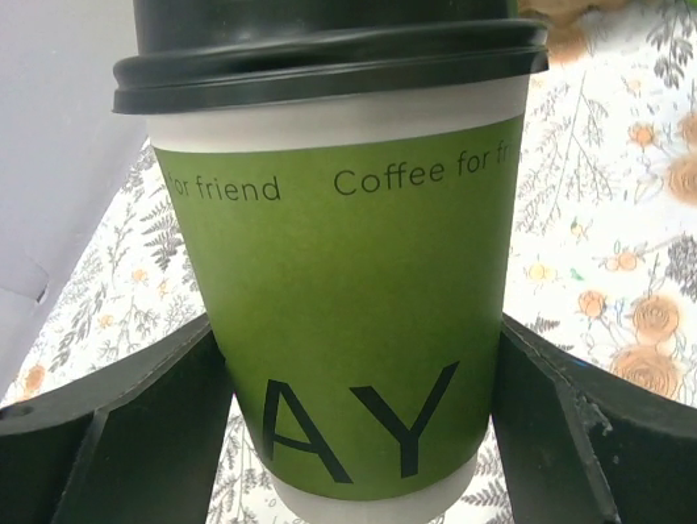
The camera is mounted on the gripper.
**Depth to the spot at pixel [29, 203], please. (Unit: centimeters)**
~58.2 centimeters

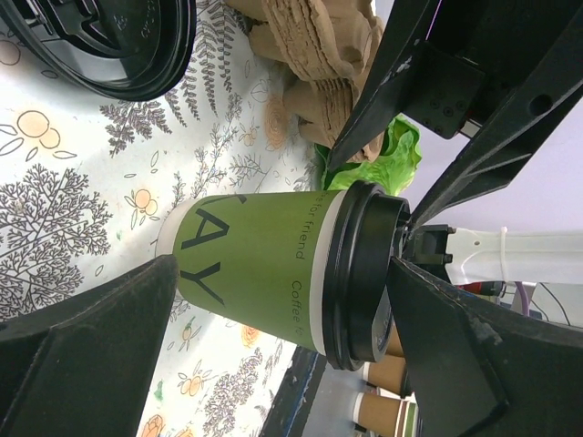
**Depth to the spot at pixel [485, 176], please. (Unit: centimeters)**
~20.8 centimeters

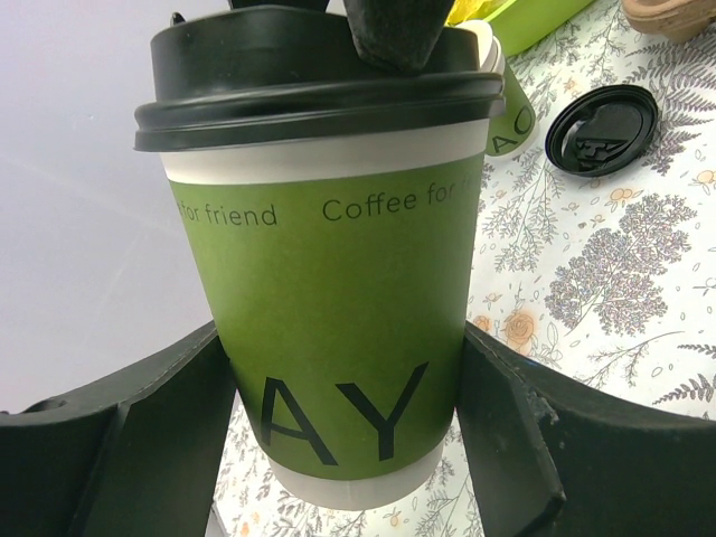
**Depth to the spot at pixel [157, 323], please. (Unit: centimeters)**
~60.5 centimeters

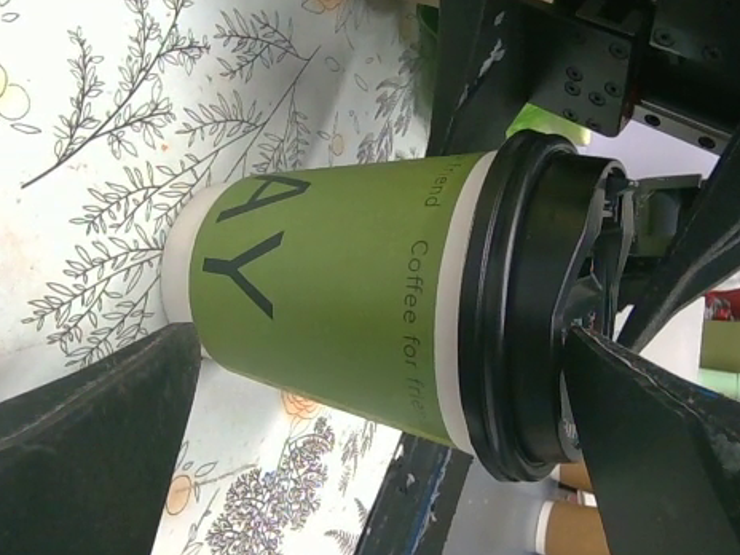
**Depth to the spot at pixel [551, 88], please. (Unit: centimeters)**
~22.7 centimeters

